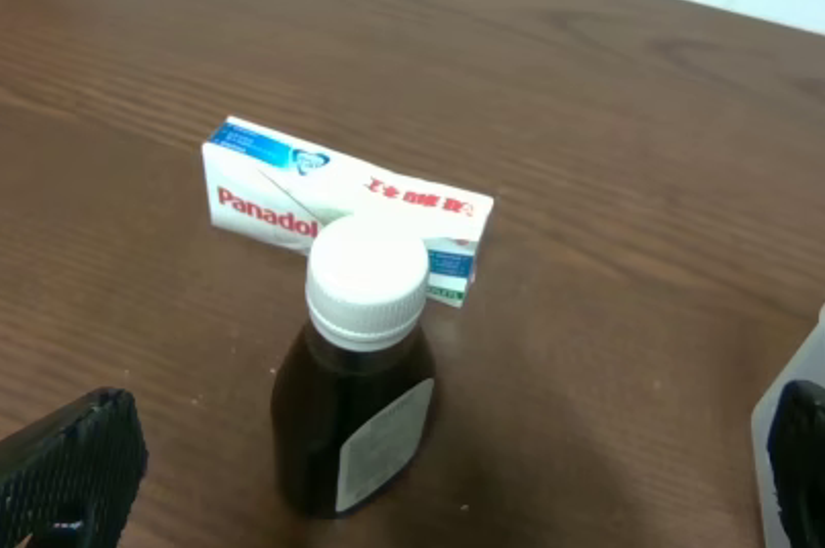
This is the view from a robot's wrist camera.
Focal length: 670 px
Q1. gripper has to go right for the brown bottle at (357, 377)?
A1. No

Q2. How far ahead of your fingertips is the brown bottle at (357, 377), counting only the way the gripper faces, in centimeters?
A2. Something like 6.1 centimetres.

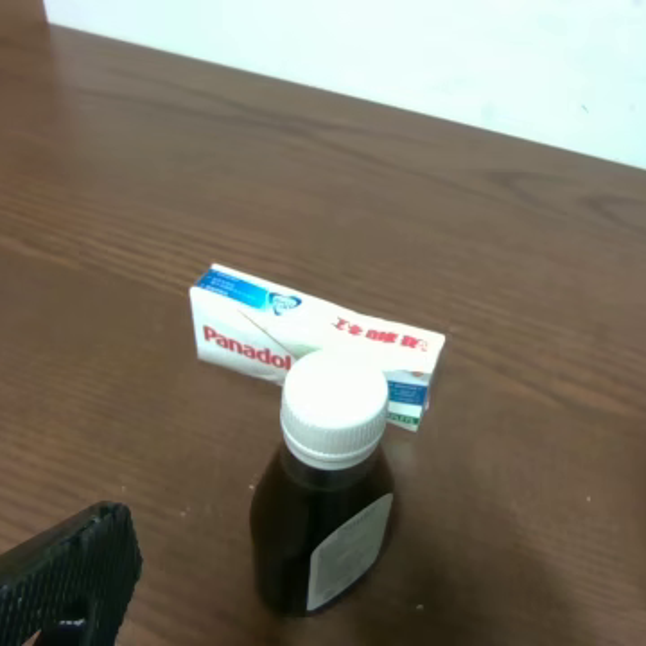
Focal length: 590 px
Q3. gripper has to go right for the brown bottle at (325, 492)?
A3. No

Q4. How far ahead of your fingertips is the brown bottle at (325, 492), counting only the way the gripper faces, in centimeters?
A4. Something like 6.1 centimetres.

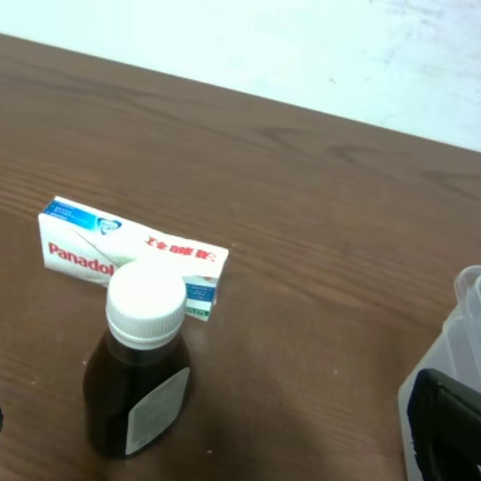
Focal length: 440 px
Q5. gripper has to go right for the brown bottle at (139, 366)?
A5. No

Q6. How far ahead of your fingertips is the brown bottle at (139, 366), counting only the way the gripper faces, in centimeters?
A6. Something like 6.1 centimetres.

